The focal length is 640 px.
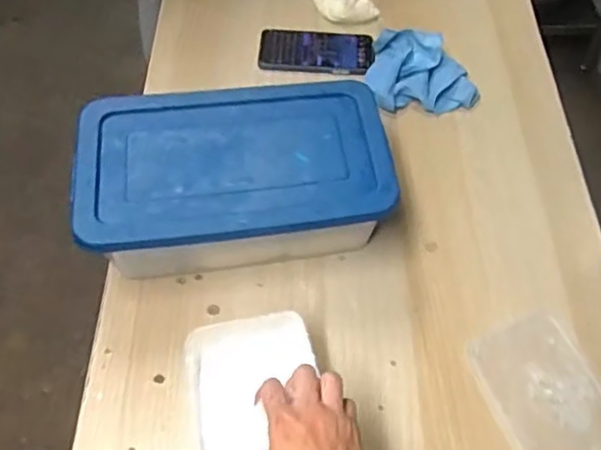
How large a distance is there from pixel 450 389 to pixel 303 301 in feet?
0.607

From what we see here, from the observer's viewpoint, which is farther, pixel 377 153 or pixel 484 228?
pixel 484 228

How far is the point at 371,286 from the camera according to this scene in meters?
0.743

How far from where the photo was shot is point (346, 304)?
28.61 inches

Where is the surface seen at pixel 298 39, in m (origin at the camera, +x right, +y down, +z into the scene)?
(-0.002, -0.284, 0.965)

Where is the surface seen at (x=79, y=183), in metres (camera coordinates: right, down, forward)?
(-0.223, -0.043, 0.671)

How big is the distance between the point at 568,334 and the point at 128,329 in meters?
0.494

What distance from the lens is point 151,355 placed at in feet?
2.292

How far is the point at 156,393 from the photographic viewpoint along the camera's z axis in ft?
2.219

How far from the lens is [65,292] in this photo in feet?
5.018

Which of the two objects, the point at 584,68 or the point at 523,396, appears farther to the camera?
the point at 584,68

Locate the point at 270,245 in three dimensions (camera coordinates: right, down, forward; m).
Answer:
(-0.034, 0.023, 0.738)

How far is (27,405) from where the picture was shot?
4.690 ft

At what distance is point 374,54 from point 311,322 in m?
0.439

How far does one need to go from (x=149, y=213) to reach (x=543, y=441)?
46.3 cm

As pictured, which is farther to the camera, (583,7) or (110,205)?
(583,7)

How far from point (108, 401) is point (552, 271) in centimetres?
52.0

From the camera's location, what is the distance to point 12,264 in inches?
62.39

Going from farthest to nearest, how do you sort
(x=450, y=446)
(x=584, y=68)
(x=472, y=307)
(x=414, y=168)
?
(x=584, y=68), (x=414, y=168), (x=472, y=307), (x=450, y=446)

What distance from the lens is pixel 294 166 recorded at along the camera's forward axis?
69.9 cm

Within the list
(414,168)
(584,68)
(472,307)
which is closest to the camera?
(472,307)

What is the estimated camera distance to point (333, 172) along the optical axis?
69.5cm

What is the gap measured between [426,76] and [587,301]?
38.1 centimetres
